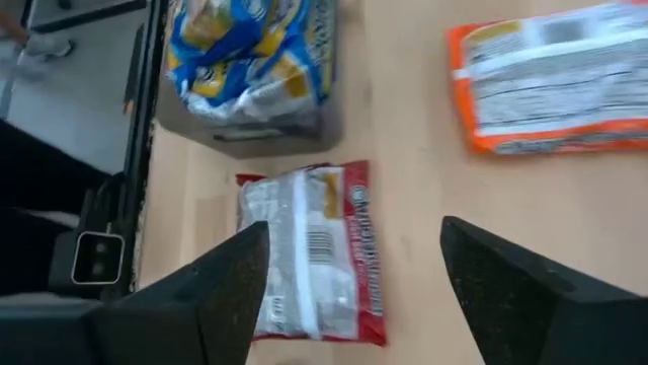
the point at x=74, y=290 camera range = 26.4 cm.
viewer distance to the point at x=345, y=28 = 32.4 cm.
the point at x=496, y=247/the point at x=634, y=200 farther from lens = The point at x=634, y=200.
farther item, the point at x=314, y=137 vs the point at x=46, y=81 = The point at x=46, y=81.
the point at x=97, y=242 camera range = 28.1 cm.
